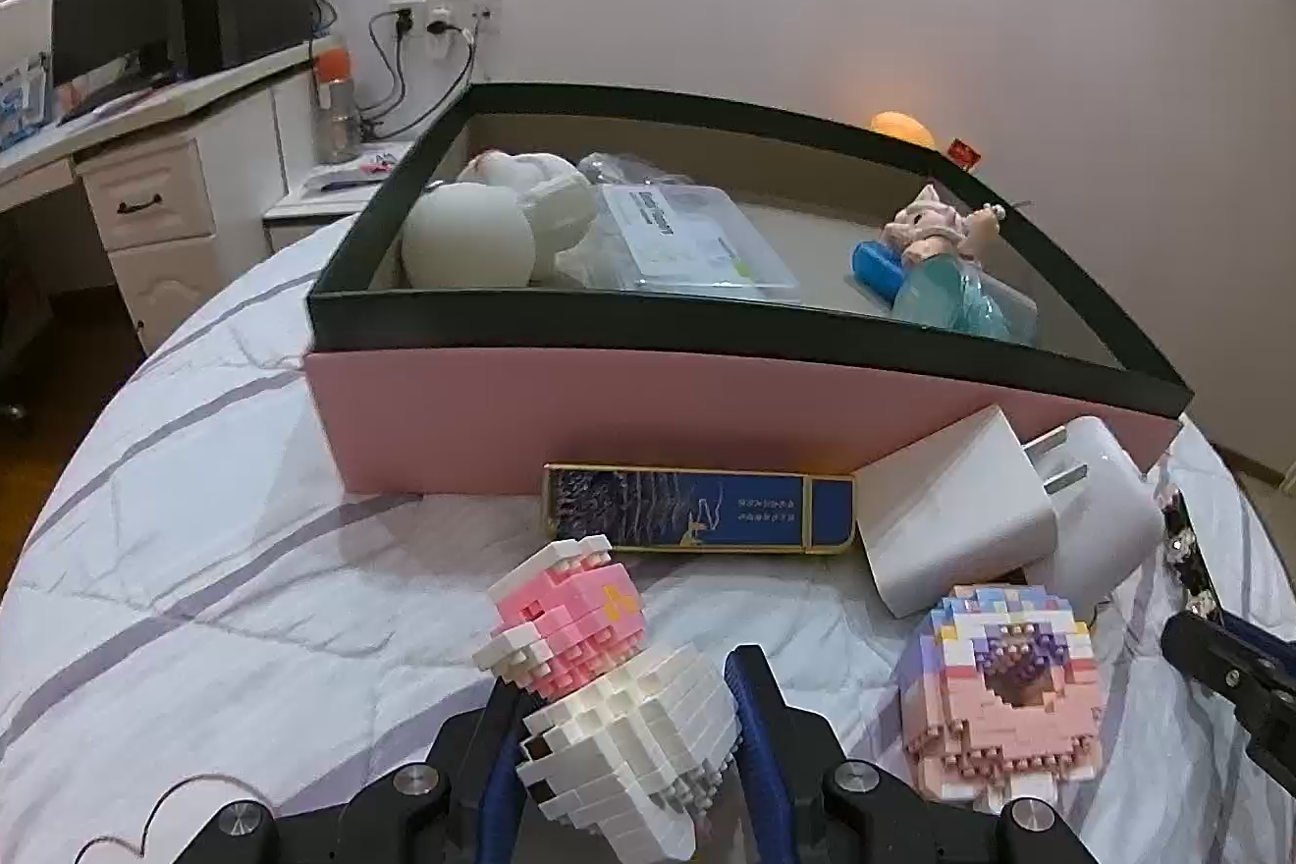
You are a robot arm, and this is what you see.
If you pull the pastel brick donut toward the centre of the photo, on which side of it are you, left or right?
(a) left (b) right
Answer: a
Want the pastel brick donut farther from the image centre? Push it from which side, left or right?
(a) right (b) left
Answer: b
